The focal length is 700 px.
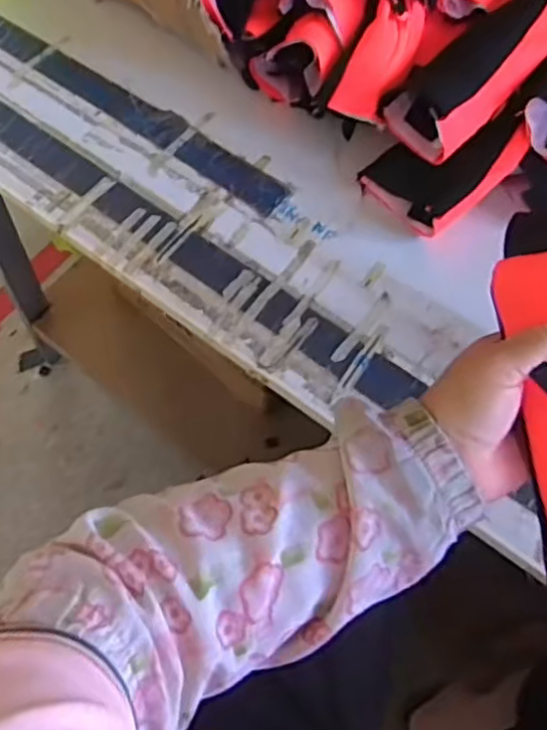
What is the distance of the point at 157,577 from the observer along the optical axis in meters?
0.35

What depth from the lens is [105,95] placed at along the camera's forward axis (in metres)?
0.70

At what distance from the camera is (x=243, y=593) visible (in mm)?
364

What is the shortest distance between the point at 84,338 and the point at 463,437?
94.1 centimetres

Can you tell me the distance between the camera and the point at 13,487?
4.198 ft

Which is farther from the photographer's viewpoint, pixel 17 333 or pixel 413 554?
pixel 17 333

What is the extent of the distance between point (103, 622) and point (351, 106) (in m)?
0.46

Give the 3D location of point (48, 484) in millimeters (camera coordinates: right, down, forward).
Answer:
(-403, 201, 1288)

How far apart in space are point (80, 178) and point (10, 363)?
76.6 cm

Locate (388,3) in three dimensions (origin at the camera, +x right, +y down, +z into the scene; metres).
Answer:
(0.105, -0.325, 0.585)

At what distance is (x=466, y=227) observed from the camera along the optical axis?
0.65 metres

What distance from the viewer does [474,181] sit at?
61.9cm

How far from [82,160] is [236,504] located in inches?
16.92

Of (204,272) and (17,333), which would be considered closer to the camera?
(204,272)

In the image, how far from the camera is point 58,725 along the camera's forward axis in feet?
0.81

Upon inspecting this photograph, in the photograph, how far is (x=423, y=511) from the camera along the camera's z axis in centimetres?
37.7

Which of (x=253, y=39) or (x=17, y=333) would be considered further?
(x=17, y=333)

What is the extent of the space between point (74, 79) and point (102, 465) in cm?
77.2

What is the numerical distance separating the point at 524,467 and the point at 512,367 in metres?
0.06

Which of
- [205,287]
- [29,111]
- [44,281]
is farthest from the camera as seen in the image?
[44,281]

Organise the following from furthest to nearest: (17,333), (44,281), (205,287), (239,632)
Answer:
1. (17,333)
2. (44,281)
3. (205,287)
4. (239,632)

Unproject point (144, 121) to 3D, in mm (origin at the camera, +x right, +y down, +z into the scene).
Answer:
(-134, -254, 684)

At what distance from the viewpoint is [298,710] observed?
527mm
